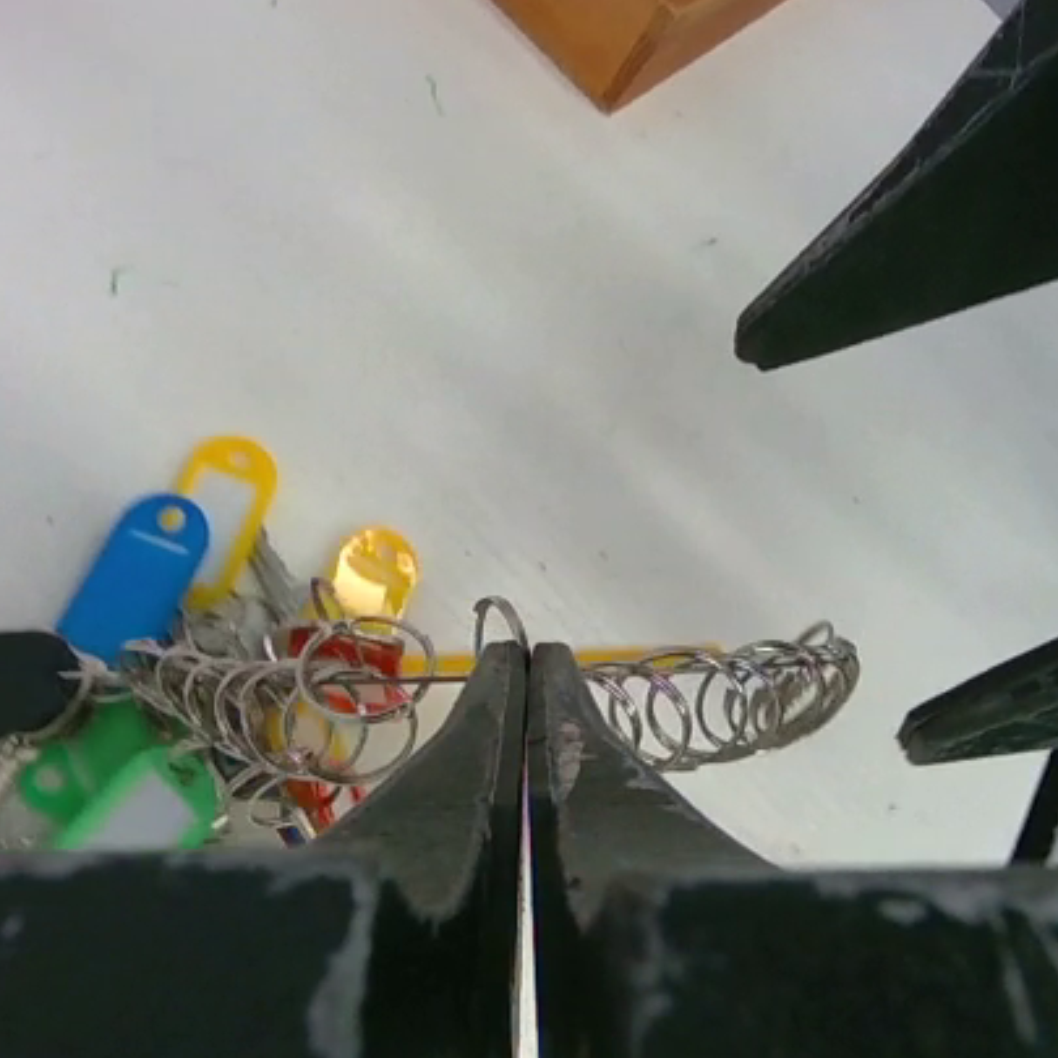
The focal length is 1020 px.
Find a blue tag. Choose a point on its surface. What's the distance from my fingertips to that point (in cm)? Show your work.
Where the fingertips would meet: pixel (527, 665), depth ≈ 14.9 cm
Blue tag: pixel (142, 576), depth ≈ 22.8 cm
Ahead = object depth − fingertip depth = 22.8 − 14.9 = 7.9 cm
Right of the fingertips ≈ -8.8 cm
Down from the fingertips ≈ -1.0 cm
Straight-line distance = √(ahead² + right² + down²) = √(7.9² + (-8.8)² + (-1.0)²) = 11.9 cm
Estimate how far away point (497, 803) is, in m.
0.088
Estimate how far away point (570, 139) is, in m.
0.366
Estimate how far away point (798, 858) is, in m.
0.286
